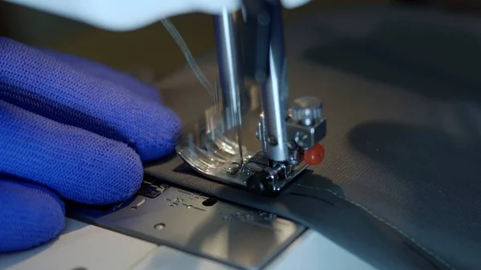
The presser foot at (245, 163) measures 0.8 inches across.
Physically, the presser foot at (245, 163) is about 1.5 inches in length.
Judging by eye, the machine screw at (307, 110) is 9.9 inches from the camera.
